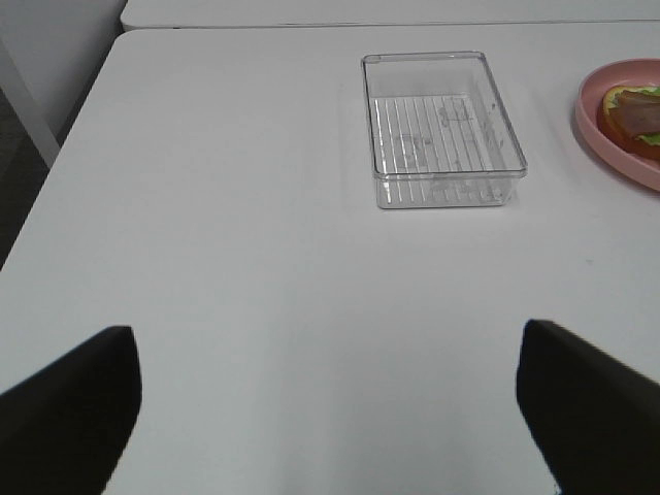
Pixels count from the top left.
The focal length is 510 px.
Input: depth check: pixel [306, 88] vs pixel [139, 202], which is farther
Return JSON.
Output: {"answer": "pixel [306, 88]"}
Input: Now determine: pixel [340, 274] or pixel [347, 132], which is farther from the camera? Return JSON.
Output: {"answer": "pixel [347, 132]"}
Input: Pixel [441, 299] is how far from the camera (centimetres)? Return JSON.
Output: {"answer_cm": 41.2}
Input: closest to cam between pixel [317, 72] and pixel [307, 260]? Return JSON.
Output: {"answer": "pixel [307, 260]"}
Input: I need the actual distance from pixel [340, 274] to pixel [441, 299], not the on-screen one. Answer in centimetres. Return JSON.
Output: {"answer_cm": 8.5}
